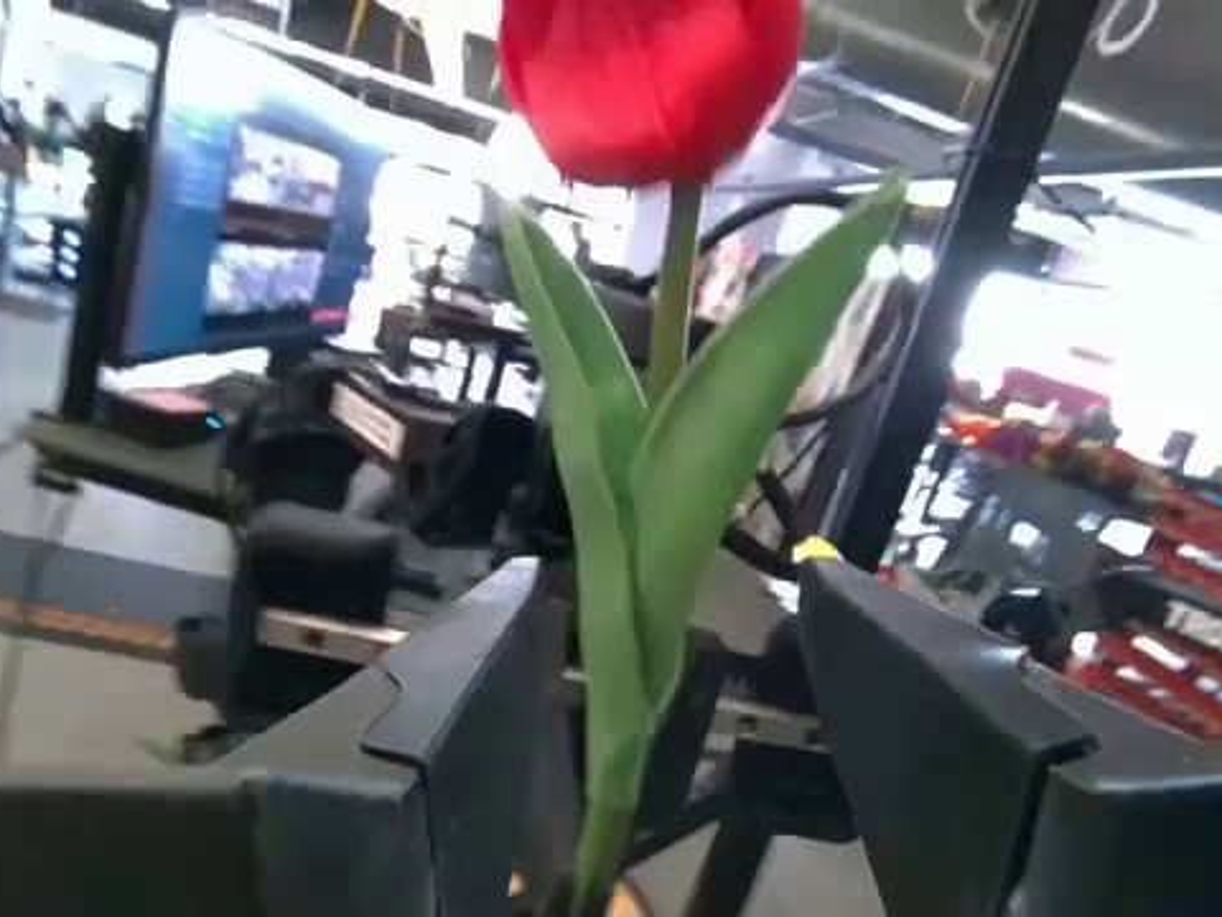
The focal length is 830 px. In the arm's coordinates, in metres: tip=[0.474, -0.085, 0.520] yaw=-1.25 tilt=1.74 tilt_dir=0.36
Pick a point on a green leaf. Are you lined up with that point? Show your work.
Green leaf: at (721, 411)
Where the gripper would land if lowered vertically: (676, 610)
Offset right in the image ≈ -0.003 m
Offset up in the image ≈ -0.005 m, ignoring height (the point only appears above the landing spot because of the viewpoint)
Image right, in the arm's axes = (cos(yaw), sin(yaw)) = (cos(-1.25), sin(-1.25)) = (0.315, -0.949)
Image up, in the arm's axes = (-sin(yaw), cos(yaw)) = (0.949, 0.315)
Move = offset right · image right + offset up · image up = -0.003 · (0.315, -0.949) + (-0.005) · (0.949, 0.315) = (-0.006, 0.001) m
Goal = tip + move = (0.474, -0.085) + (-0.006, 0.001) = (0.468, -0.084) m
Length of the move = √((-0.006)² + 0.001²) = 0.006 m
Lined up (within 0.02 m)? 0.006 < 0.02, so yes
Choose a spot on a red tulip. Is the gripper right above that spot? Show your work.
Red tulip: at (640, 77)
Where the gripper would land if lowered vertically: (676, 610)
Offset right in the image ≈ -0.023 m
Offset up in the image ≈ 0.000 m
Image right, in the arm's axes = (cos(yaw), sin(yaw)) = (cos(-1.25), sin(-1.25)) = (0.315, -0.949)
Image up, in the arm's axes = (-sin(yaw), cos(yaw)) = (0.949, 0.315)
Move = offset right · image right + offset up · image up = -0.023 · (0.315, -0.949) + 0.000 · (0.949, 0.315) = (-0.007, 0.022) m
Goal = tip + move = (0.474, -0.085) + (-0.007, 0.022) = (0.467, -0.063) m
Length of the move = √((-0.007)² + 0.022²) = 0.023 m
Lined up (within 0.02 m)? 0.023 ≥ 0.02, so no
